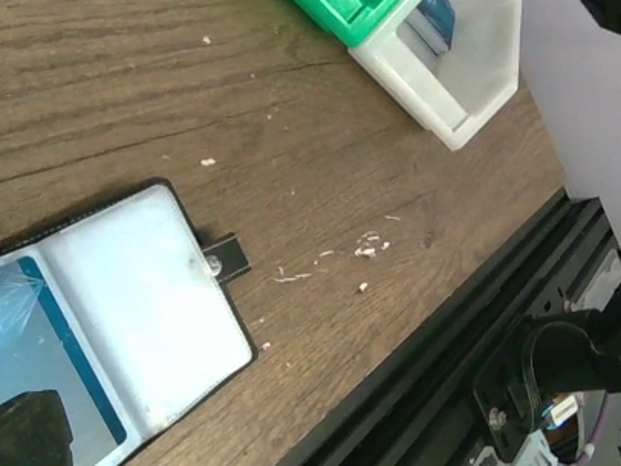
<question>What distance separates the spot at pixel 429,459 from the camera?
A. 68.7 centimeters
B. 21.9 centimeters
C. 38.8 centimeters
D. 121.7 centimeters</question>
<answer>C</answer>
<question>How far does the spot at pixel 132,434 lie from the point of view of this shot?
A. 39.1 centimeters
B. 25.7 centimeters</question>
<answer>B</answer>
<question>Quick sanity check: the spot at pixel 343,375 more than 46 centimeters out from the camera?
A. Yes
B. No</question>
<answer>B</answer>
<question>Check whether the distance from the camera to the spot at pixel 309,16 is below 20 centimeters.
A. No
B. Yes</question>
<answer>A</answer>
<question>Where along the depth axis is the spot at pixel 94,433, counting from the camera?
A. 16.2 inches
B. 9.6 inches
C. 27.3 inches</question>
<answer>B</answer>
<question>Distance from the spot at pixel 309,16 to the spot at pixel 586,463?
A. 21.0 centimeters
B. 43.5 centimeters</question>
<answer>B</answer>
